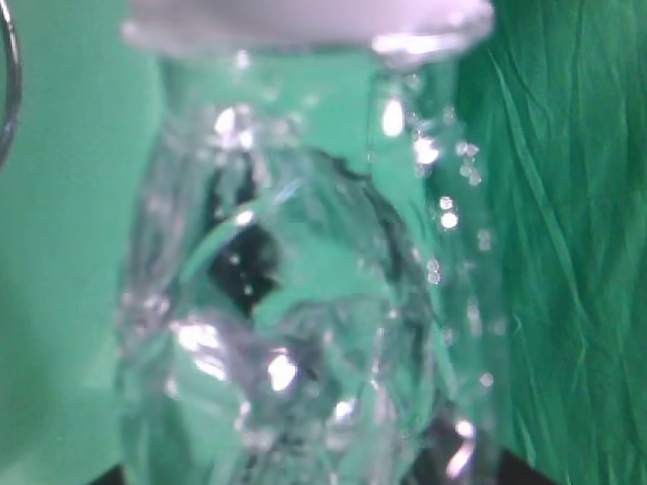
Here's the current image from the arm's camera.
I'd like the distance from the camera to the surface at (93,145). Report lengths in millimetres. 201
Need to know the nearer one: the surface at (0,215) or the surface at (478,65). surface at (0,215)
Check: the surface at (78,309) nearer than 300mm to camera? yes
Could you estimate how far the surface at (69,274) is from the camera, in millimetres? 188
